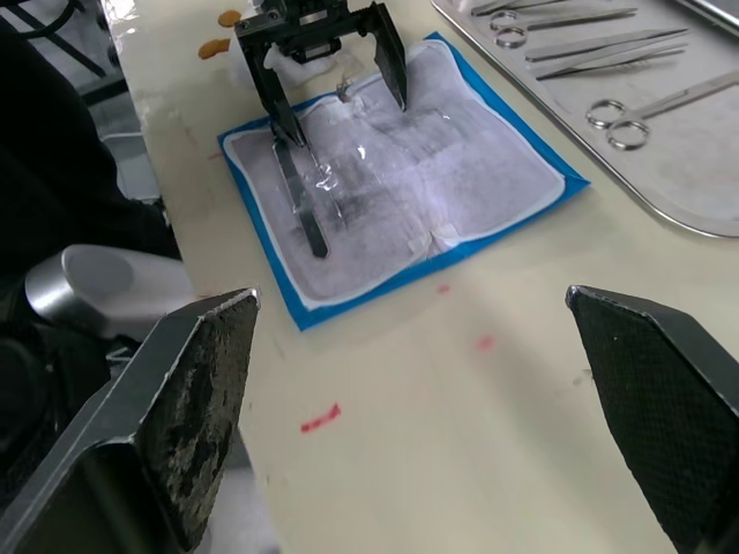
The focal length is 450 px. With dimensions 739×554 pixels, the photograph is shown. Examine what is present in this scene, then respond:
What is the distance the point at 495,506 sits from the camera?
0.188 m

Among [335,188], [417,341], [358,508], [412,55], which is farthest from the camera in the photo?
[412,55]

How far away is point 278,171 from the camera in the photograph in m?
0.285

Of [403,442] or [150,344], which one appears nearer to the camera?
[150,344]

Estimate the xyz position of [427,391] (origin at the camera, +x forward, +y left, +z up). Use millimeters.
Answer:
(215, -28, -57)

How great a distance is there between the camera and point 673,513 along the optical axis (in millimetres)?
68

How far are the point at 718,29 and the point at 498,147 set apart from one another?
226mm

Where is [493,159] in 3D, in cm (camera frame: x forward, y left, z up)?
(27.8, -7.8, 7.1)

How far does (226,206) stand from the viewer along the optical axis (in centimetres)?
27.9

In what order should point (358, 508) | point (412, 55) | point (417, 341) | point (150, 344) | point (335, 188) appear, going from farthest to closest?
point (412, 55)
point (335, 188)
point (417, 341)
point (358, 508)
point (150, 344)

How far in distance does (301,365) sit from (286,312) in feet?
0.102

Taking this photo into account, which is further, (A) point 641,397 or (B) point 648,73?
(B) point 648,73

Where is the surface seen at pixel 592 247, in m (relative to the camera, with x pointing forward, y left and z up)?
(0.246, -0.124, 0.014)

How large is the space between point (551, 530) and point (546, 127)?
0.236 metres

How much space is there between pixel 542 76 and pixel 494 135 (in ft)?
0.248

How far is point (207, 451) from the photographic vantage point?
71mm

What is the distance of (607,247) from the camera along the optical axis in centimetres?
24.5

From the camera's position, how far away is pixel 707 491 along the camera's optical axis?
0.061m

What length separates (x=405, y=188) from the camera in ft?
0.892

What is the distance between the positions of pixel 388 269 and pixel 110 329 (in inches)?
11.01

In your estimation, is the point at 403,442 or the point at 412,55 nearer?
the point at 403,442

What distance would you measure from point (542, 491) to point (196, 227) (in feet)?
0.754

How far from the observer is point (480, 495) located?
0.191 meters
